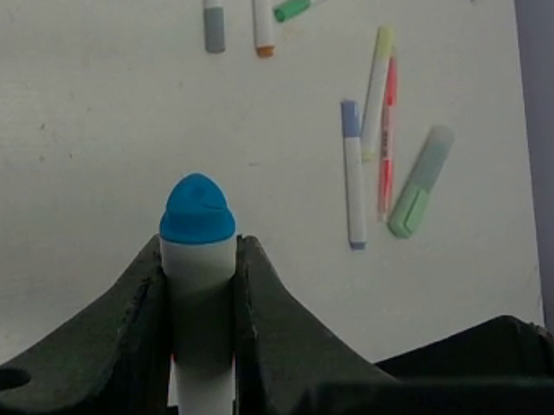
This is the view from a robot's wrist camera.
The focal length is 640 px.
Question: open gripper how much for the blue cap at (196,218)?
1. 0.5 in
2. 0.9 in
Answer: 1

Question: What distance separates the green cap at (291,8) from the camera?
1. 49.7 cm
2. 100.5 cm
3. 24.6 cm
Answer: 1

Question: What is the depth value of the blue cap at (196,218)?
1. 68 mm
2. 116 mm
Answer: 2

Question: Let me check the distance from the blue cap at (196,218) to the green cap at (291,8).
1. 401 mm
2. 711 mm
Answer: 1

